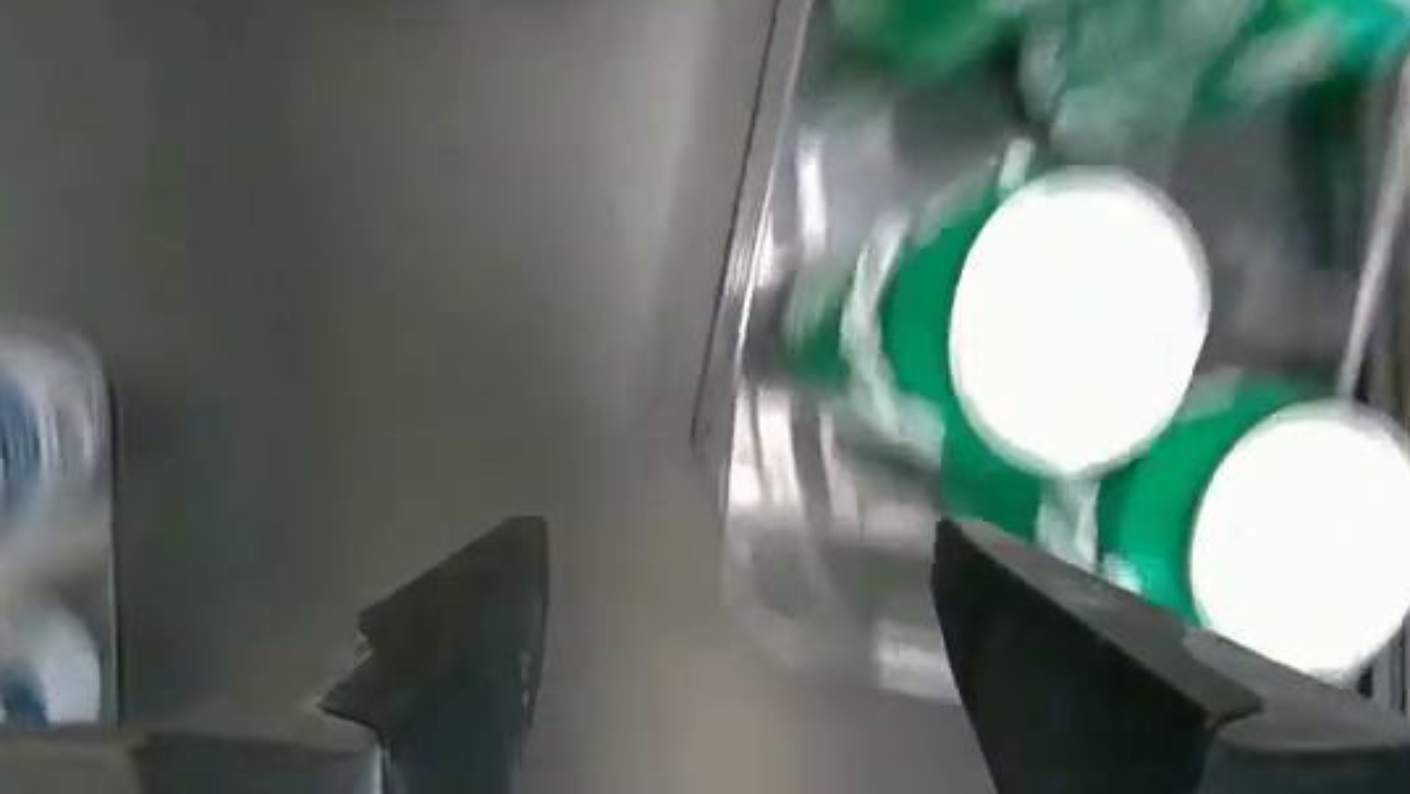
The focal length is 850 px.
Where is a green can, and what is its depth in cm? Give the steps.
Position in the image: (994, 341)
Edges: (926, 223), (1128, 456)
Span in the image = sqrt((1128 - 926)**2 + (456 - 223)**2) = 308 px
True span ~ 6.5 cm
Distance from the camera = focal length * true span / span in the image = 850 * 6.5 / 308 = 17.9 cm
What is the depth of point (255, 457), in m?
0.28
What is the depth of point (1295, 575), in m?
0.18
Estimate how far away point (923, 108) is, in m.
0.29
